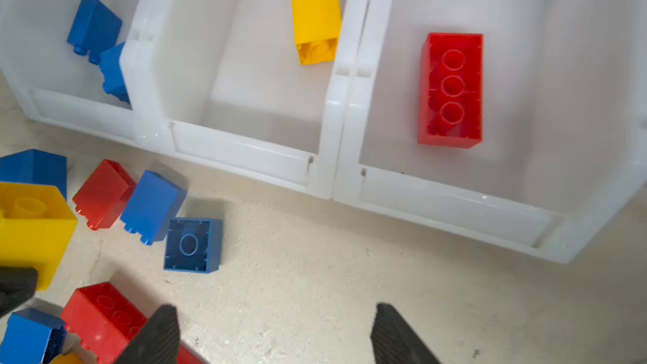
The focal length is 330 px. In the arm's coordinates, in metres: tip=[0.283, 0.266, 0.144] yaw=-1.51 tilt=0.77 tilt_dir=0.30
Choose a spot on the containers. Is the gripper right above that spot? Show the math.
Containers: at (339, 135)
Going straight down, the gripper lands at: (316, 278)
Gap right in the image: about 0.020 m
Gap up in the image: about 0.071 m
Image right, in the arm's axes = (cos(yaw), sin(yaw)) = (cos(-1.51), sin(-1.51)) = (0.061, -0.998)
Image up, in the arm's axes = (-sin(yaw), cos(yaw)) = (0.998, 0.061)
Move = gap right * image right + gap up * image up = 0.020 * (0.061, -0.998) + 0.071 * (0.998, 0.061) = (0.072, -0.016) m
Target = tip + move = (0.283, 0.266) + (0.072, -0.016) = (0.355, 0.250) m
Length of the move = sqrt(0.072^2 + (-0.016)^2) = 0.074 m
Lined up (within 0.02 m)? 0.074 >= 0.02, so no
